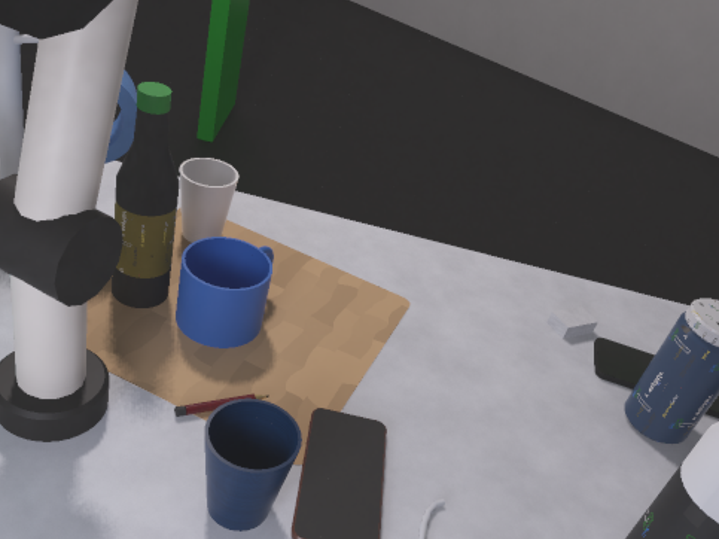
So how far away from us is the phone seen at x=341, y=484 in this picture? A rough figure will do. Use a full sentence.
The phone seen at x=341, y=484 lies at roughly 66 cm from the camera.
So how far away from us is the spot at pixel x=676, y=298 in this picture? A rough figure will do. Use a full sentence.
The spot at pixel x=676, y=298 lies at roughly 245 cm from the camera.
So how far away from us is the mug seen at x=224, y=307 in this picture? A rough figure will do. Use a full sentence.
The mug seen at x=224, y=307 lies at roughly 74 cm from the camera.
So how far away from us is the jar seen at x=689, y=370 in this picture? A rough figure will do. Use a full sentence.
The jar seen at x=689, y=370 lies at roughly 76 cm from the camera.
